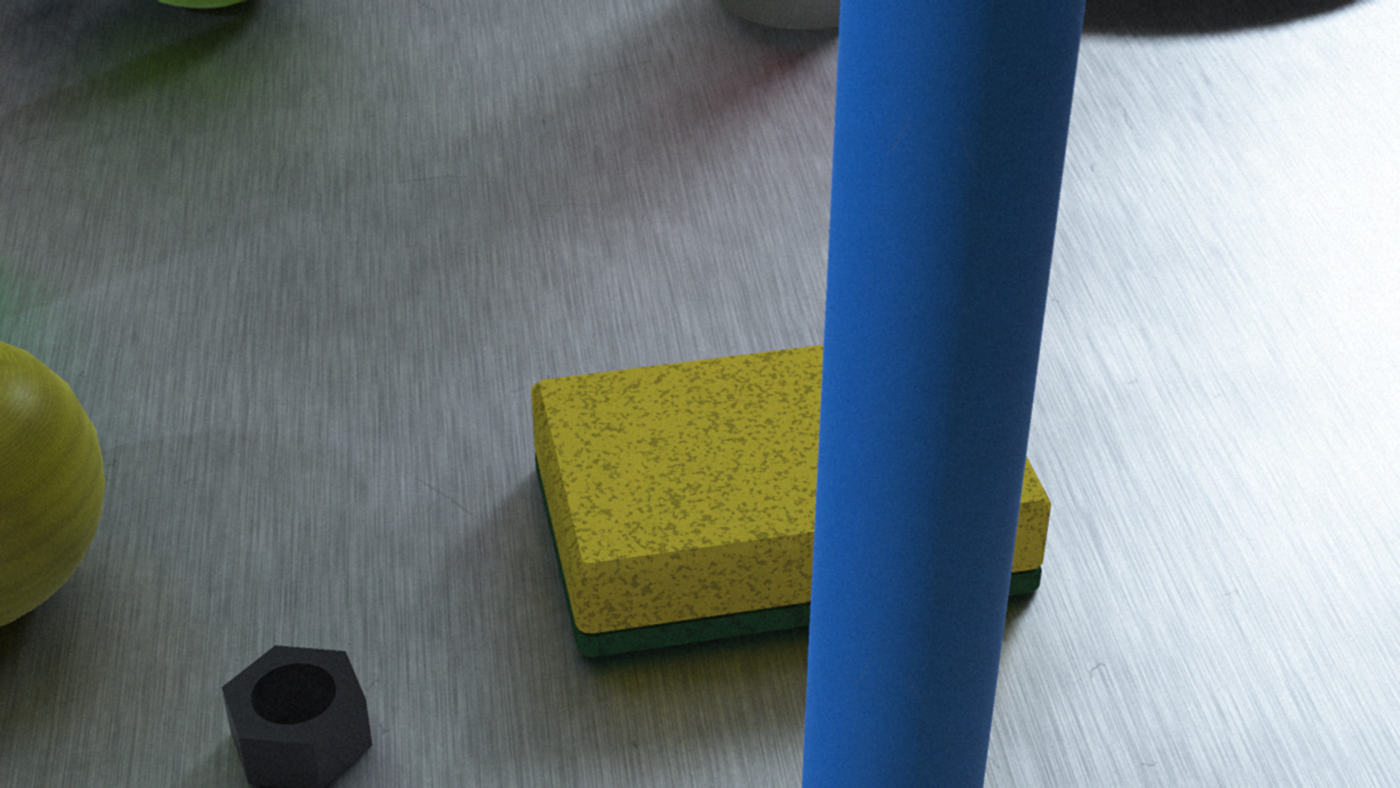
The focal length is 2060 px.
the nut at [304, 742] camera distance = 40.0 centimetres
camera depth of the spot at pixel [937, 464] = 22.7 centimetres
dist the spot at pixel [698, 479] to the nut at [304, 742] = 10.1 centimetres
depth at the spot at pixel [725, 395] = 46.7 centimetres
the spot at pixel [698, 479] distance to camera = 44.4 centimetres
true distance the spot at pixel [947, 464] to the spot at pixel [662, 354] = 29.8 centimetres
